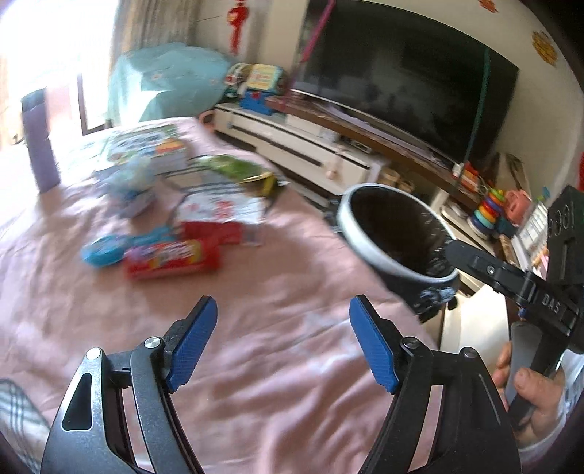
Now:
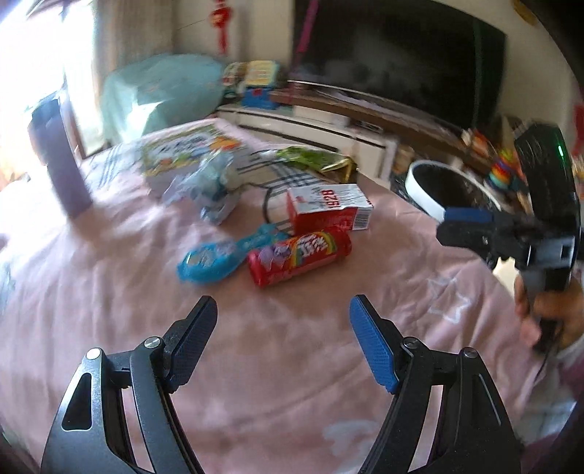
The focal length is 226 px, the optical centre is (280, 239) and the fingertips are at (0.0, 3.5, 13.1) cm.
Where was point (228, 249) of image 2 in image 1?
[121, 242]
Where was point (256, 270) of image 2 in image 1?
[128, 264]
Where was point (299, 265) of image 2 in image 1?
[160, 267]
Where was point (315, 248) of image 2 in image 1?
[177, 255]
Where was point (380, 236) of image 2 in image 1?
[270, 255]
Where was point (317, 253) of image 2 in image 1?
[179, 260]
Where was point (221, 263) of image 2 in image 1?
[109, 252]
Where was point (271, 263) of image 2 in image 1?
[137, 260]
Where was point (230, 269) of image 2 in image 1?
[116, 259]
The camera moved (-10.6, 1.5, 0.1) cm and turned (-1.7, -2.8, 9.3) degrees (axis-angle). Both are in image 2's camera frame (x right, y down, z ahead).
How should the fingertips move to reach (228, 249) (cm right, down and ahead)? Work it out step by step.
In image 1: (121, 242)
Lens distortion: too large to triangulate
Estimated depth ≈ 19.3 cm
Right of the camera = (x − centre x) × depth ÷ focal length = (228 − 280) × 19.3 ÷ 226 = -4.4 cm
Down from the camera = (y − centre y) × depth ÷ focal length = (249 − 239) × 19.3 ÷ 226 = 0.9 cm
From the fingertips = (right, down, depth) − fingertips = (-4.4, 0.9, 19.3) − (0.0, 3.5, 13.1) = (-4.4, -2.6, 6.2) cm
Between the fingers? no
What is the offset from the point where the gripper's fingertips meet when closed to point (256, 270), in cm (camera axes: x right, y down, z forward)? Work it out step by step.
In image 1: (128, 264)
Lens distortion: too large to triangulate
Estimated depth ≈ 17.2 cm
Right of the camera = (x − centre x) × depth ÷ focal length = (256 − 280) × 17.2 ÷ 226 = -1.8 cm
Down from the camera = (y − centre y) × depth ÷ focal length = (270 − 239) × 17.2 ÷ 226 = 2.4 cm
From the fingertips = (right, down, depth) − fingertips = (-1.8, 2.4, 17.2) − (0.0, 3.5, 13.1) = (-1.8, -1.1, 4.1) cm
Between the fingers? no
